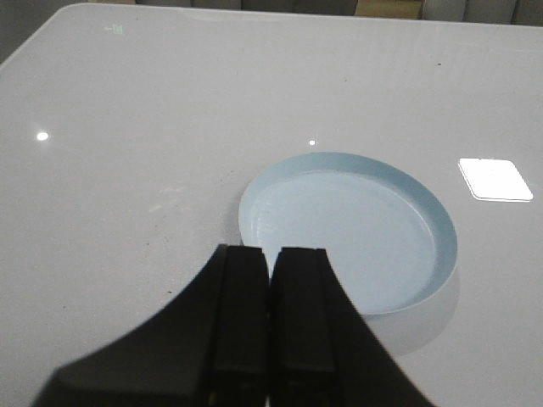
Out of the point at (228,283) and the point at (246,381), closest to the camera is the point at (246,381).
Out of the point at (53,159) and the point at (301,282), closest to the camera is the point at (301,282).
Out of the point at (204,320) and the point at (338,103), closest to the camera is the point at (204,320).
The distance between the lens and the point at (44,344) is 0.29 metres.
